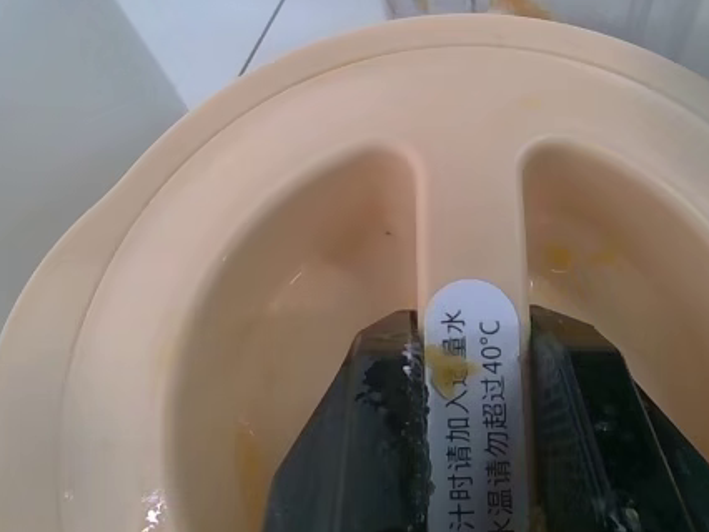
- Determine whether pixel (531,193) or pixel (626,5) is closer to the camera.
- Pixel (531,193), by the look of it.
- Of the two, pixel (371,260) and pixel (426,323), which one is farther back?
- Pixel (371,260) lies farther out.
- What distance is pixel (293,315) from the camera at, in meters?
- I'd say 0.116 m.
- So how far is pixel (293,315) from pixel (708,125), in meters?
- I get 0.079 m.
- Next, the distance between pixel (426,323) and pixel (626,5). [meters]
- Somewhere around 0.143 m.
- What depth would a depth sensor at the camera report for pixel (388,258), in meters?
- The camera is 0.114 m from pixel (388,258).
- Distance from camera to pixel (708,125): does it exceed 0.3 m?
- No
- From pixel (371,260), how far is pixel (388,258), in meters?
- About 0.003 m.
